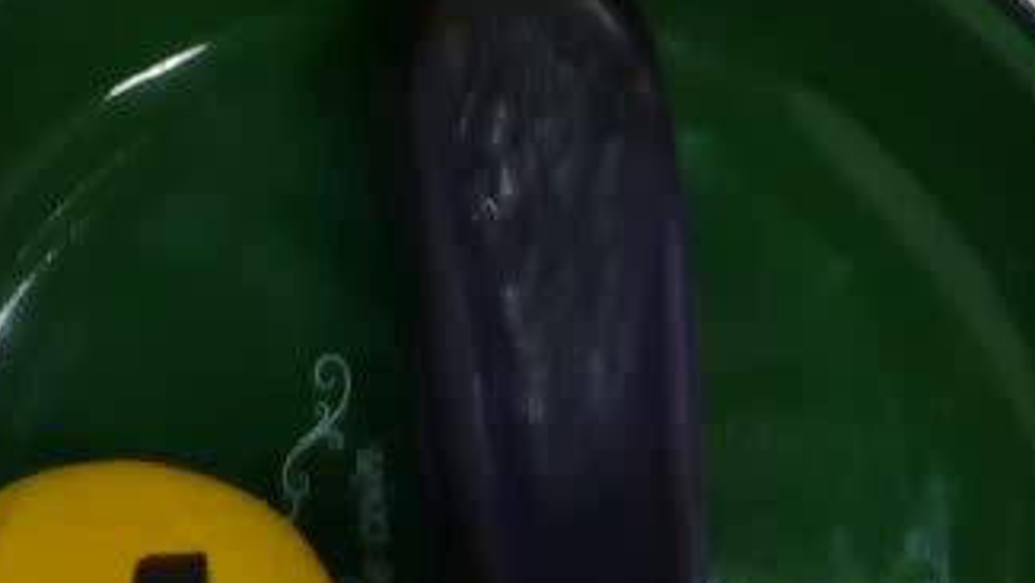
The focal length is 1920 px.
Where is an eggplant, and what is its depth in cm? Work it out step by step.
Position in the image: (558, 438)
Edges: (431, 443), (697, 416)
Span in the image = √((697 − 431)² + (443 − 416)²) = 267 px
Real span ≈ 3.5 cm
Depth = focal length × real span / span in the image = 1920 × 3.5 / 267 = 25.2 cm
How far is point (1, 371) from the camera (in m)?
0.280
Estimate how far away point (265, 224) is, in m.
0.284
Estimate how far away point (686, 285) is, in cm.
25.4
